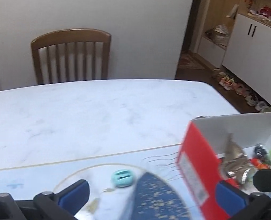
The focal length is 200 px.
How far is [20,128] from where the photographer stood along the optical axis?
40.9 cm

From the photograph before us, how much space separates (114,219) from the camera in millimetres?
271

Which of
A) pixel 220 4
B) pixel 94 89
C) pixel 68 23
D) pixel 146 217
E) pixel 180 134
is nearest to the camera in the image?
pixel 146 217

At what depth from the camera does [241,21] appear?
2.07 metres

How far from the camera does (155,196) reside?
31.2 centimetres

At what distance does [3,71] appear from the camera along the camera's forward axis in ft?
3.45

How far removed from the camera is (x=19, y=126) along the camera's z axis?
0.42 meters

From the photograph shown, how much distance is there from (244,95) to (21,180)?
244.4 centimetres

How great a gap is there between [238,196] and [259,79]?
2321 mm

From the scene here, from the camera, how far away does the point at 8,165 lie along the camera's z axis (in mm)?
325

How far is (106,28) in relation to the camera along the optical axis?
1.14 metres

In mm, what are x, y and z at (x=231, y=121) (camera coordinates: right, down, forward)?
(184, 18, 352)

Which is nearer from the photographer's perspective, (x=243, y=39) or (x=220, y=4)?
(x=243, y=39)

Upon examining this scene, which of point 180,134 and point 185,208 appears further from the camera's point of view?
point 180,134

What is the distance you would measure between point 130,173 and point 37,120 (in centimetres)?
26.5

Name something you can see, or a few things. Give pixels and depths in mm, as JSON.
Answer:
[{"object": "blurred white scrap", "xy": [86, 218], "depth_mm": 244}, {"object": "light-blue mat", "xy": [160, 205], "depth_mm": 300}]

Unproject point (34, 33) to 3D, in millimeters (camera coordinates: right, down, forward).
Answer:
(-596, -462, 1005)

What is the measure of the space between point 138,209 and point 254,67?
2.28m
